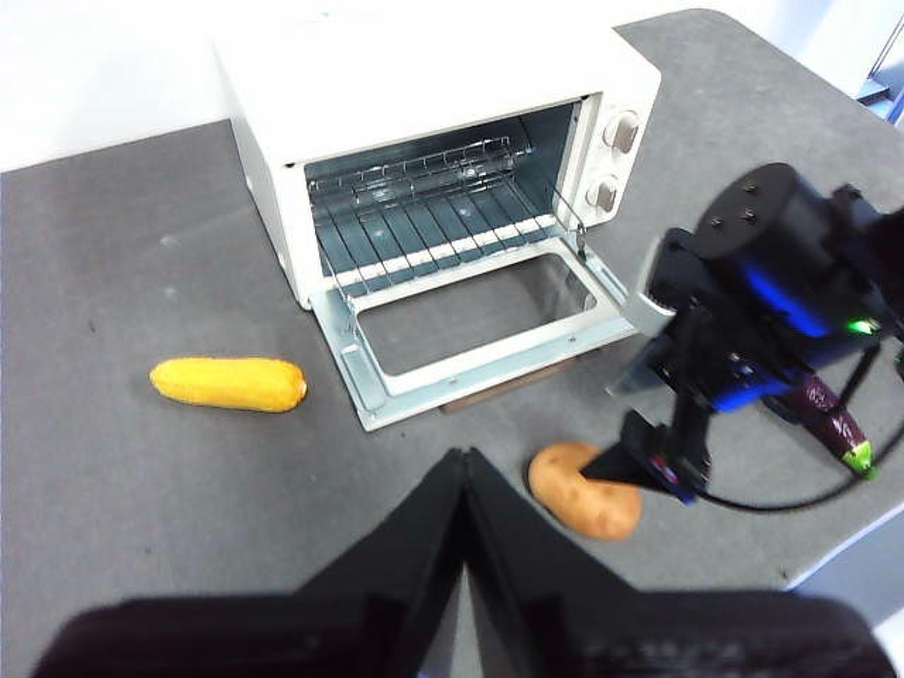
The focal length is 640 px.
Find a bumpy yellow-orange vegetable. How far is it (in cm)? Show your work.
Location: (228, 383)
Edges: (149, 374), (306, 388)
Apparent span = sqrt((306 - 149)^2 + (388 - 374)^2) = 158 px
Real span: about 13.6 cm
Depth = focal length * real span / apparent span = 640 * 13.6 / 158 = 55.1 cm
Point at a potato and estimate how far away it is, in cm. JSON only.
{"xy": [582, 489], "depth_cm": 51.0}
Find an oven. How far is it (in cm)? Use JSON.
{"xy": [425, 85], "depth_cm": 53.2}
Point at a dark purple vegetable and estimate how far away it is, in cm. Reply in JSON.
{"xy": [836, 425], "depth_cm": 57.0}
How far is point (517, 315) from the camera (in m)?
0.66
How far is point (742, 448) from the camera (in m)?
0.58
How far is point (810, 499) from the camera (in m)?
0.56
